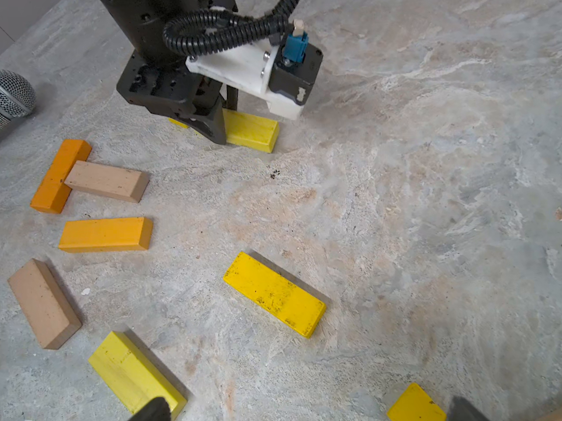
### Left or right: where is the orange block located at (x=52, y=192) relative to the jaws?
left

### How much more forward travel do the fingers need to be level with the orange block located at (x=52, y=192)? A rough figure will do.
10 in

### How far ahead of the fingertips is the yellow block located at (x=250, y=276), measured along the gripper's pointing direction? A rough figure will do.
6 in

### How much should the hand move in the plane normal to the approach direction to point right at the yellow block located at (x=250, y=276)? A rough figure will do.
left 2 in, down 2 in

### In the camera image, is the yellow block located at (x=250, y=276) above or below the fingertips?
above

